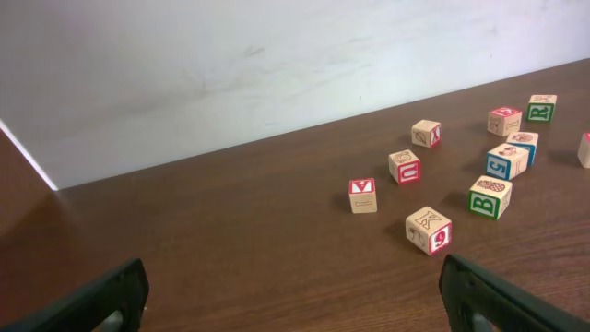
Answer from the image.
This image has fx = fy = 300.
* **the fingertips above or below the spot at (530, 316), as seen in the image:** above
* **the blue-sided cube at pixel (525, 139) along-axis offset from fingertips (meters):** 0.27
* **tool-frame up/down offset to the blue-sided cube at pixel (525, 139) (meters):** down: 0.06
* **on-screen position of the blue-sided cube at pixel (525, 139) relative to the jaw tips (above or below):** above
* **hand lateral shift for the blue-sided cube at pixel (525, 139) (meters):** right: 0.28
